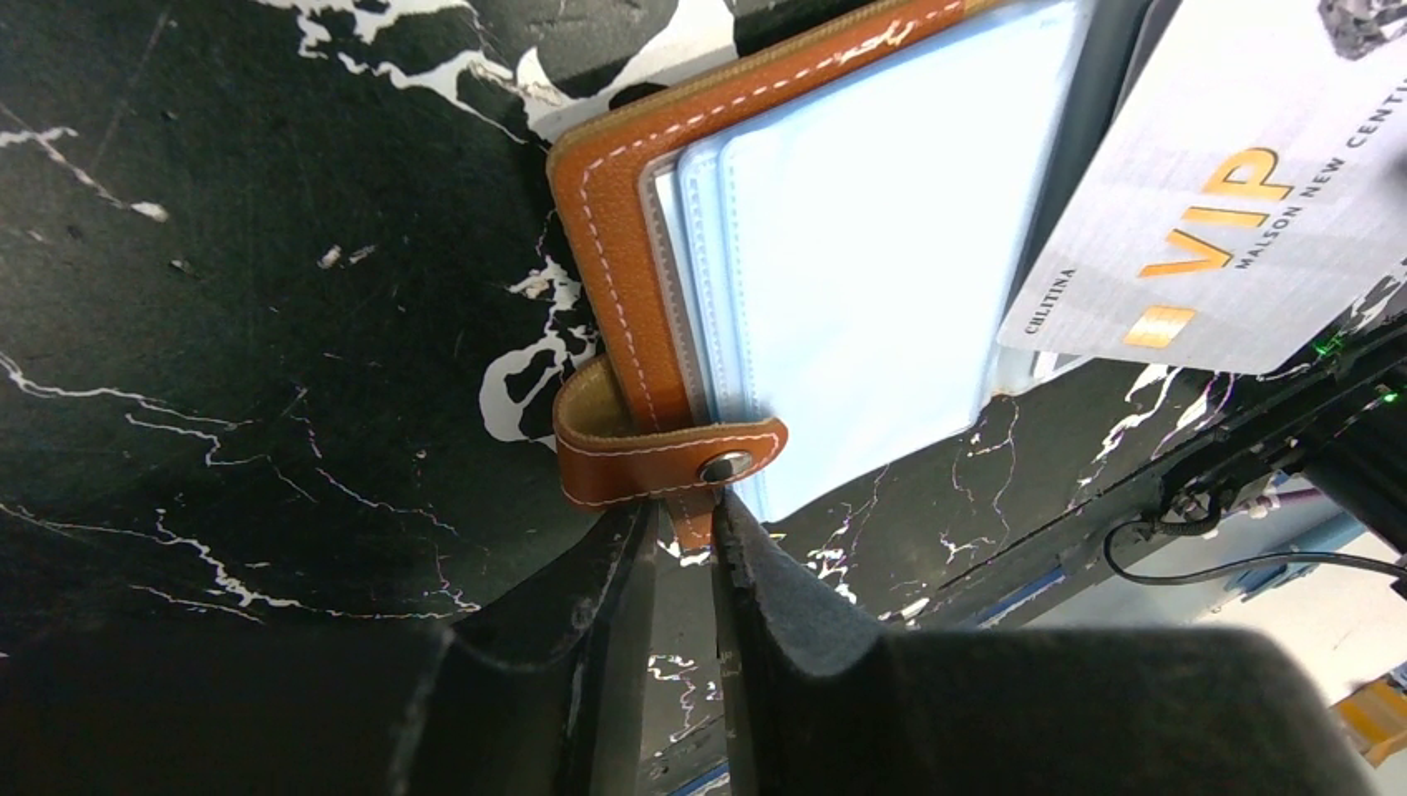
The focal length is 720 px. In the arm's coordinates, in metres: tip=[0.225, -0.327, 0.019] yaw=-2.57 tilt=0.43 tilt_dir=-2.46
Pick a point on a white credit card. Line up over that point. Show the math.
White credit card: at (1228, 232)
Going straight down, the gripper lands at: (679, 490)
Offset right in the image ≈ 0.086 m
Offset up in the image ≈ 0.056 m
Image right, in the arm's axes = (cos(yaw), sin(yaw)) = (cos(-2.57), sin(-2.57)) = (-0.841, -0.541)
Image up, in the arm's axes = (-sin(yaw), cos(yaw)) = (0.541, -0.841)
Move = offset right × image right + offset up × image up = 0.086 × (-0.841, -0.541) + 0.056 × (0.541, -0.841) = (-0.042, -0.094) m
New position = tip + move = (0.225, -0.327) + (-0.042, -0.094) = (0.183, -0.421) m
Distance to move = √((-0.042)² + (-0.094)²) = 0.103 m
Lined up before the move (within 0.02 m)? 0.103 ≥ 0.02, so no
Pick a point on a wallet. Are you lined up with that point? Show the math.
Wallet: at (798, 199)
Going straight down, the gripper lands at: (679, 490)
Offset right in the image ≈ 0.014 m
Offset up in the image ≈ 0.071 m
Image right, in the arm's axes = (cos(yaw), sin(yaw)) = (cos(-2.57), sin(-2.57)) = (-0.841, -0.541)
Image up, in the arm's axes = (-sin(yaw), cos(yaw)) = (0.541, -0.841)
Move = offset right × image right + offset up × image up = 0.014 × (-0.841, -0.541) + 0.071 × (0.541, -0.841) = (0.027, -0.067) m
New position = tip + move = (0.225, -0.327) + (0.027, -0.067) = (0.252, -0.394) m
Distance to move = √(0.027² + (-0.067)²) = 0.072 m
Lined up (within 0.02 m)? 0.072 ≥ 0.02, so no
